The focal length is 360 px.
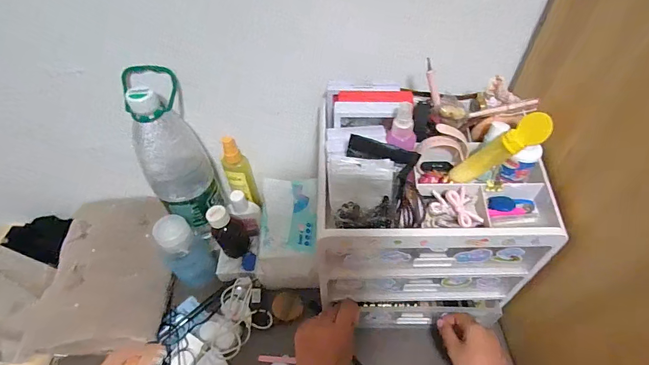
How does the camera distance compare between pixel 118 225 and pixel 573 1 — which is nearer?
pixel 573 1

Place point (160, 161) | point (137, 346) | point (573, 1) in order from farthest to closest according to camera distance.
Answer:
point (137, 346), point (160, 161), point (573, 1)

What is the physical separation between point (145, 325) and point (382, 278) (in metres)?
0.360

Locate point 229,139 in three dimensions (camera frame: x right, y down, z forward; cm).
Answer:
(-14.2, -6.3, 54.5)

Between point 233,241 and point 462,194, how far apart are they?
0.384m

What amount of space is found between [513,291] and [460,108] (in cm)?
26.8

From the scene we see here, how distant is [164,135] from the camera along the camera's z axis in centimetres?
47.3

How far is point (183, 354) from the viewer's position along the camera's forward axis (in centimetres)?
53.0

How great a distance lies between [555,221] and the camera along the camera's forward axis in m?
0.380

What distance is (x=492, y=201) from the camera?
0.423 m

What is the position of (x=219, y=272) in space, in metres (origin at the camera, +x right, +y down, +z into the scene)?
(-0.174, 0.151, 0.609)

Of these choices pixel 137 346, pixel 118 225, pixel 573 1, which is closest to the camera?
pixel 573 1

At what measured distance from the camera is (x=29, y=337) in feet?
1.748

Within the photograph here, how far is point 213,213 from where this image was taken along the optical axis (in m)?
0.553

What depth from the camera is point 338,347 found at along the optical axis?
1.452ft

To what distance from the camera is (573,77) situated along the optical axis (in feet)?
1.241

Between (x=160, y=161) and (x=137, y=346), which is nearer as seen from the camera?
(x=160, y=161)

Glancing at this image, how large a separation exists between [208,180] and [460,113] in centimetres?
37.4

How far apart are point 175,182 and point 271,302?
0.238 meters

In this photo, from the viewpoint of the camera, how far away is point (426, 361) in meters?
0.533

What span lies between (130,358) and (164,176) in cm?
26.6

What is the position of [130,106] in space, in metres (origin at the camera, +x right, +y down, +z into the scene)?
(-0.234, -0.091, 0.448)
